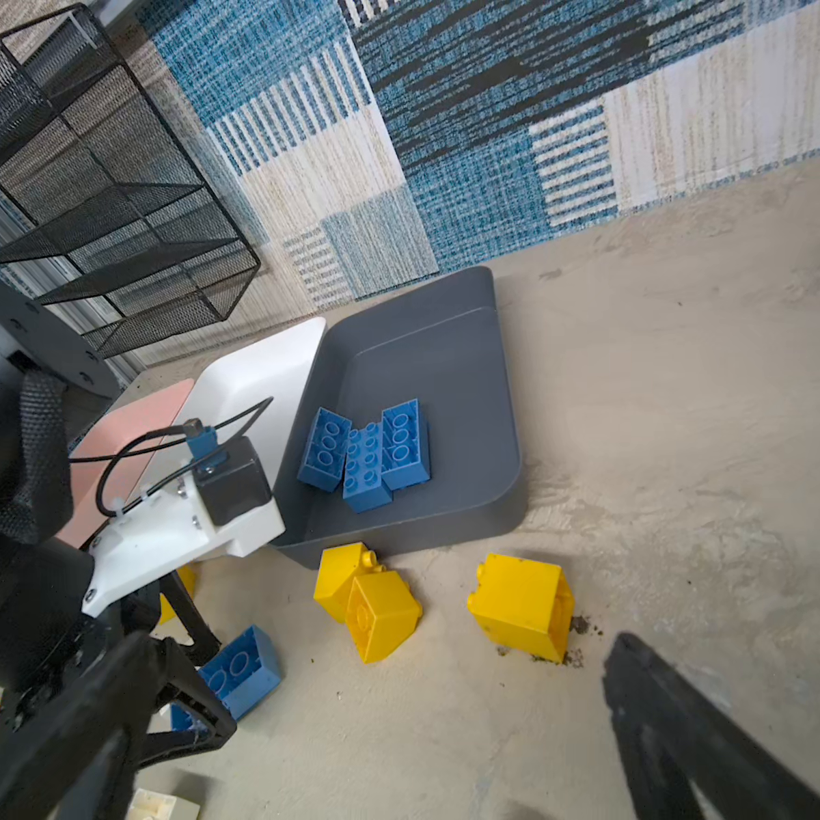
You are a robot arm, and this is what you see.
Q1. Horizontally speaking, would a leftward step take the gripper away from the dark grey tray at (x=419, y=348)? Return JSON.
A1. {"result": true}

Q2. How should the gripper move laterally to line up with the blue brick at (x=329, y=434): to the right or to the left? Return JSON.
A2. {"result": "left"}

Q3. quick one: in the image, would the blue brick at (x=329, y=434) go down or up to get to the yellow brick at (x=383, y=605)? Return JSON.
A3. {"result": "down"}

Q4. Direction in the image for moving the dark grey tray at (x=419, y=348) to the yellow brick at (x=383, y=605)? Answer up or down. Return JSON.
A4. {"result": "down"}

